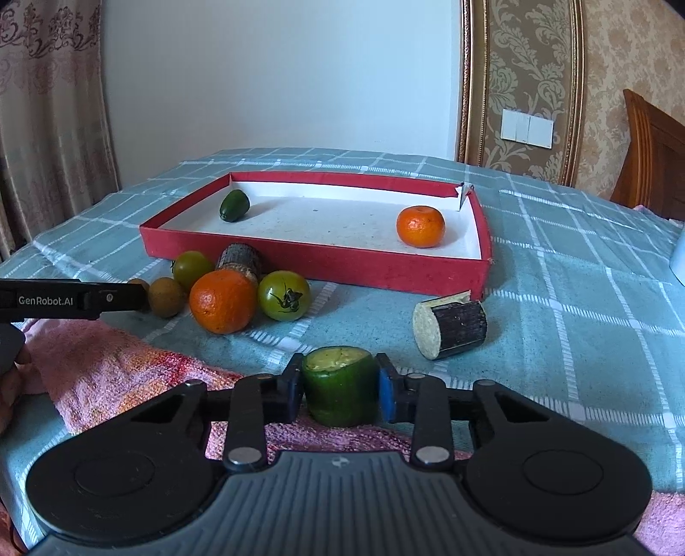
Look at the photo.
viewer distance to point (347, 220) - 33.6 cm
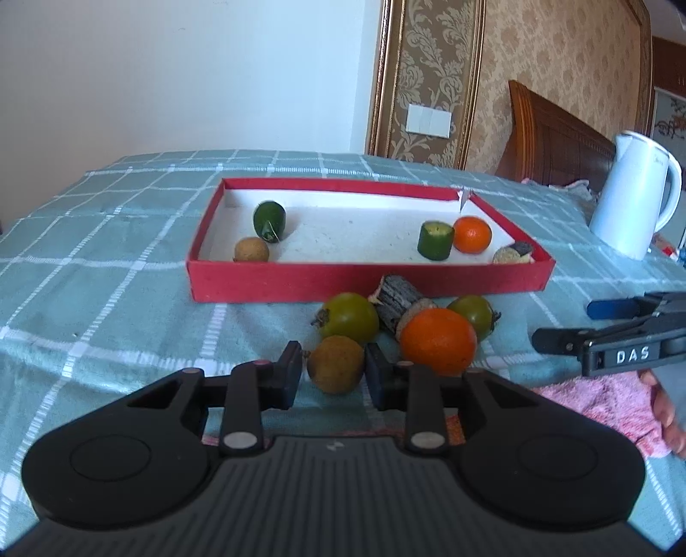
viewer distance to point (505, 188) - 60.9 cm
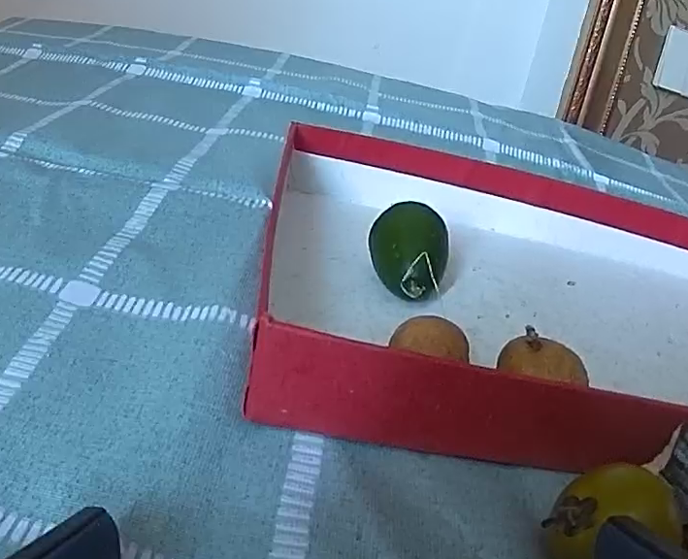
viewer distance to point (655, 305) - 32.9 cm
